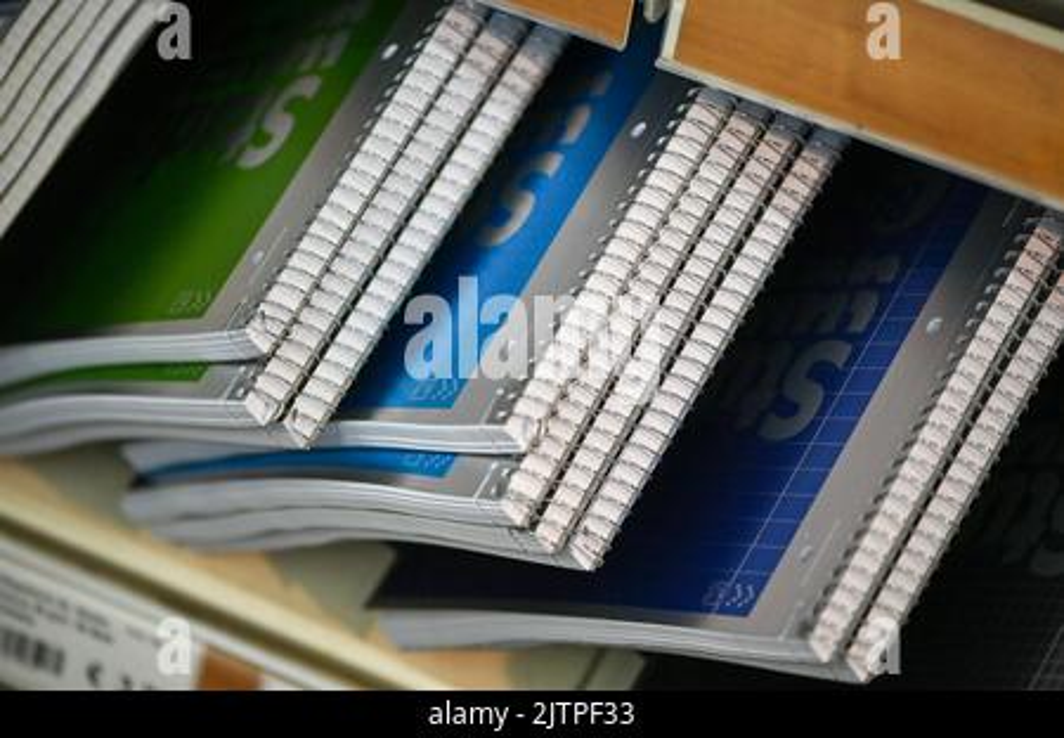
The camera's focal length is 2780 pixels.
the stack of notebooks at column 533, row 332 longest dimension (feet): 1.0
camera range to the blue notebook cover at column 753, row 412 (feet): 4.2
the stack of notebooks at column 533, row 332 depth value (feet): 4.0
